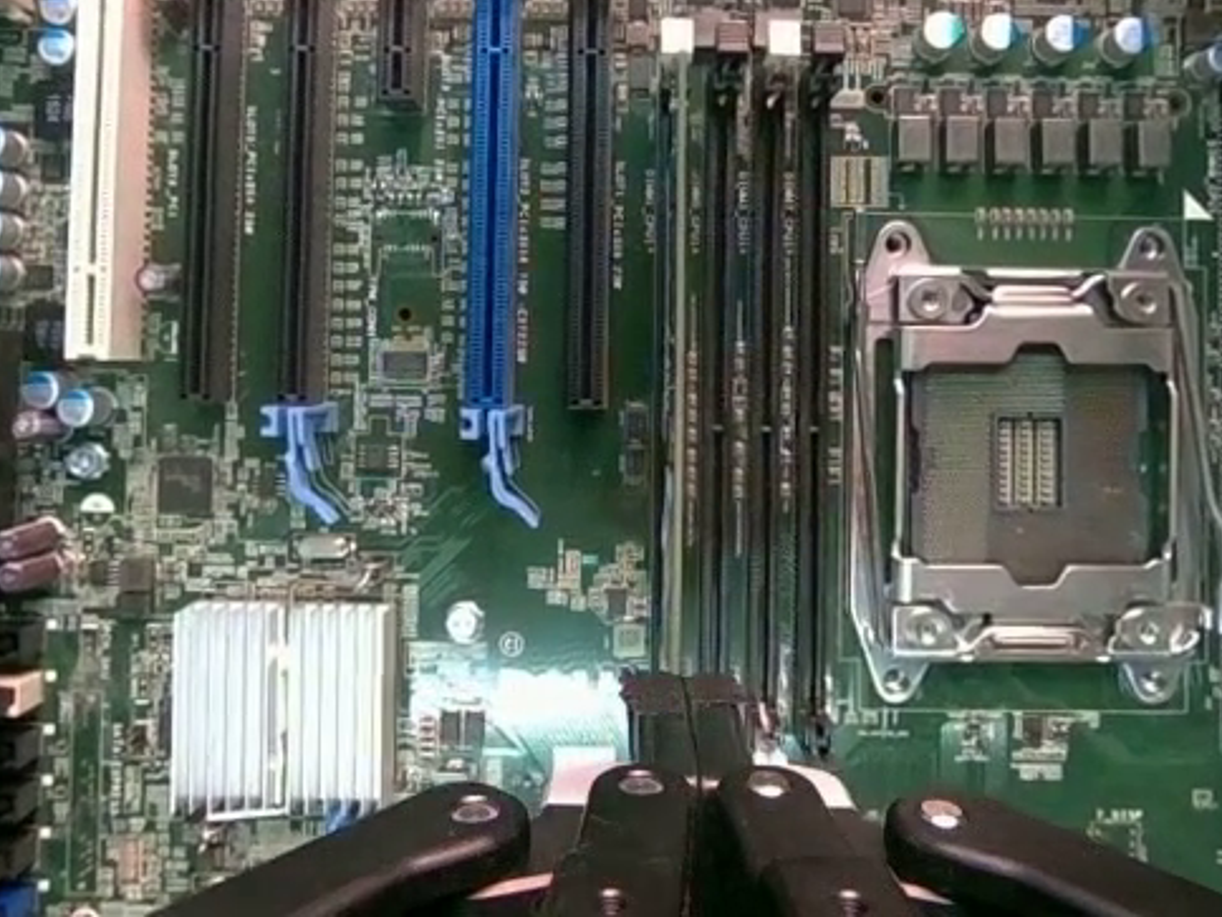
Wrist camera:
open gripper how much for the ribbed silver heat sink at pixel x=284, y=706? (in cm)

4.5

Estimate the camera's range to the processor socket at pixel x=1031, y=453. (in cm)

21.5

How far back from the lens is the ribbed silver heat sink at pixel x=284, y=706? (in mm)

205

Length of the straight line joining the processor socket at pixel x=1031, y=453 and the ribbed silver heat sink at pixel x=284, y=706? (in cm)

16.7

